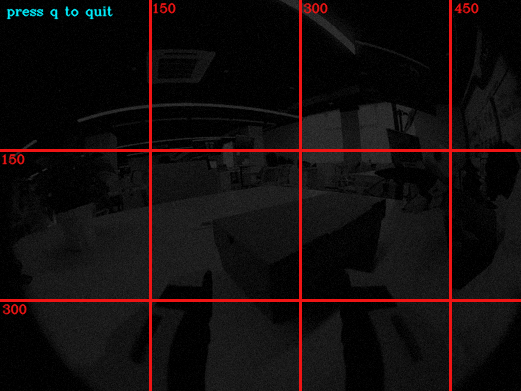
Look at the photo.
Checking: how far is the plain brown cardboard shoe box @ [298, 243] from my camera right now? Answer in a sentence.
That's 0.5 feet.
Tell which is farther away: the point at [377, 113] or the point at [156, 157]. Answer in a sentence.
The farther one is the point at [156, 157].
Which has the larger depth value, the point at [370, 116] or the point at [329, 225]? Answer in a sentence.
It's the point at [370, 116].
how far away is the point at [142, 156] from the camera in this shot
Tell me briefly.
15.7 feet, roughly.
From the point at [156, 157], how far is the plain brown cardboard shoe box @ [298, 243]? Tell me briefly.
Estimated: 22.1 feet.
